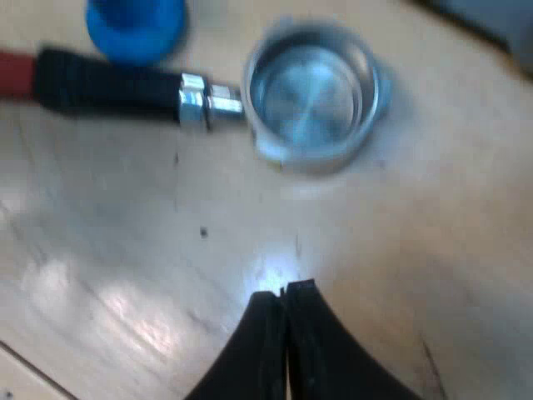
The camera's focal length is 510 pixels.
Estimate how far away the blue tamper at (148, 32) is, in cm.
24.2
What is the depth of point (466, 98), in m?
0.25
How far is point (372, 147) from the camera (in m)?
0.25
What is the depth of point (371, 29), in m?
0.25
